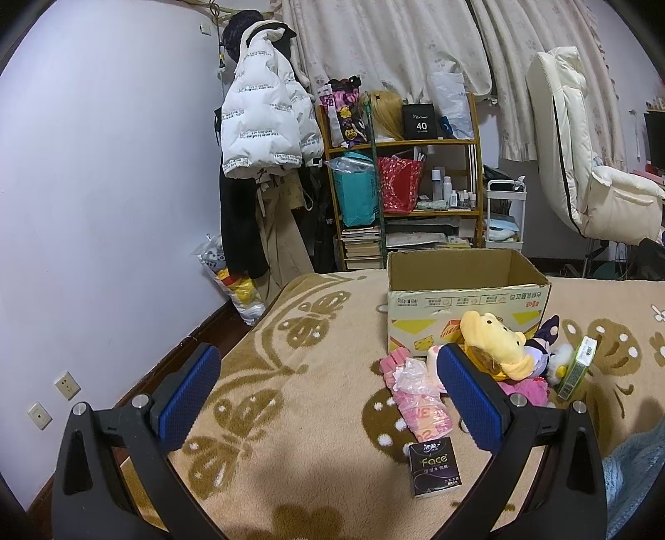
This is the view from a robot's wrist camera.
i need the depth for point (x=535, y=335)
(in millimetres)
Approx. 262 mm.
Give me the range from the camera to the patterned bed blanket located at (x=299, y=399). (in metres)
Approx. 0.317 m.
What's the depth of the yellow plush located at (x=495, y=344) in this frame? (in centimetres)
Approx. 23.6 cm.
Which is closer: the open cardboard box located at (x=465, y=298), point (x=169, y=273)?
The open cardboard box located at (x=465, y=298).
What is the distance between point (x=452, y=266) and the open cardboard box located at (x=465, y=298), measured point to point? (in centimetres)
Approx. 14.7 cm.
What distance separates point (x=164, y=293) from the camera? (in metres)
Approx. 0.973 m.
